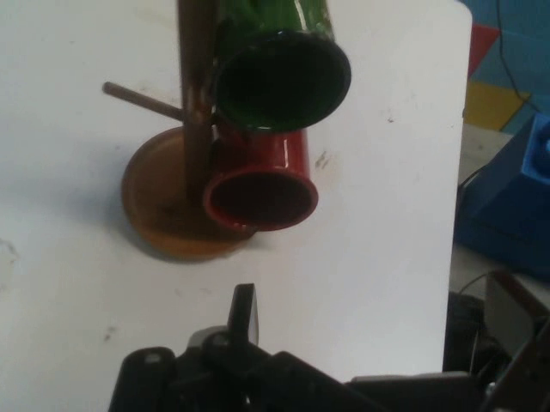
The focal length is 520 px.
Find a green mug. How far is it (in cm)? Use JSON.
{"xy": [284, 72], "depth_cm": 38.0}
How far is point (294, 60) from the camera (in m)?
0.378
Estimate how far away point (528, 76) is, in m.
1.126
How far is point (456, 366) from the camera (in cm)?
85.4
